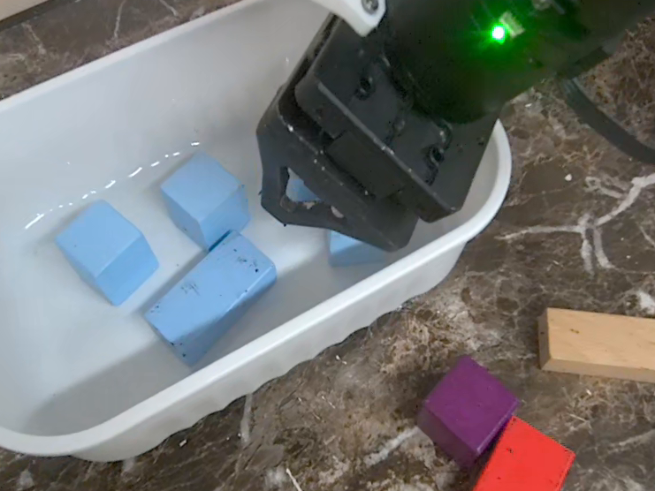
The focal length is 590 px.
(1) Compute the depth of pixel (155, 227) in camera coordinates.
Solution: 31.6 centimeters
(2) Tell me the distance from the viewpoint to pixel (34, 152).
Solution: 29.3 centimeters
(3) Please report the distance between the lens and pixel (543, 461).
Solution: 24.4 centimeters
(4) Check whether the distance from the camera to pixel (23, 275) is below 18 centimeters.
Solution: no
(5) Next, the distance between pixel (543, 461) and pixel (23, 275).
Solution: 26.3 centimeters
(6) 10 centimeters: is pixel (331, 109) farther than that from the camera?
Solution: yes
